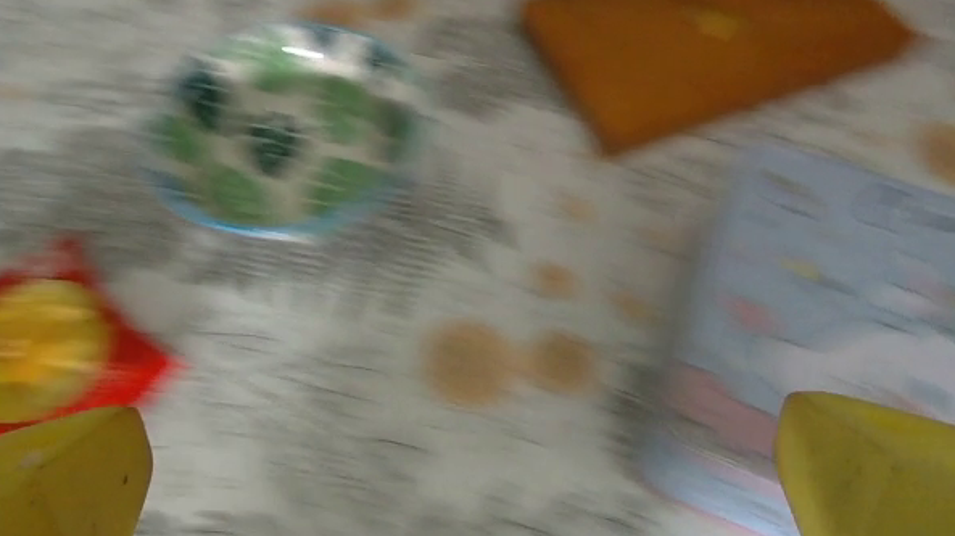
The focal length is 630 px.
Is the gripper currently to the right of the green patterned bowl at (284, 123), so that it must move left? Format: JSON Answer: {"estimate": true}
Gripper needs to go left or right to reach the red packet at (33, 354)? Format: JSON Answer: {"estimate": "left"}
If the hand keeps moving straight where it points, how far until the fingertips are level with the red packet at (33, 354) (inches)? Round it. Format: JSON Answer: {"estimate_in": 5}
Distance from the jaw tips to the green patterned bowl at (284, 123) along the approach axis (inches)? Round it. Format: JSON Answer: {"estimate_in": 10}
